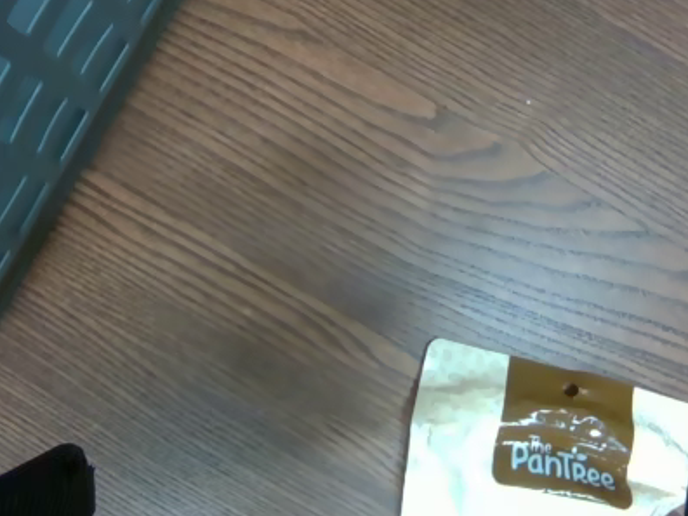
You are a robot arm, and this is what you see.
Find which of point (56,461) and point (416,153) lies farther from the camera. Point (416,153).
Taking point (674,506) as the closer one, how much farther is point (188,120)? 22.6cm.
Let me know the depth of point (178,492). 30.2cm.
Which one's nearer, point (442,306) or point (0,515)? Point (0,515).
Checking: how far is point (188,120) from point (0,515)? 26.2cm.
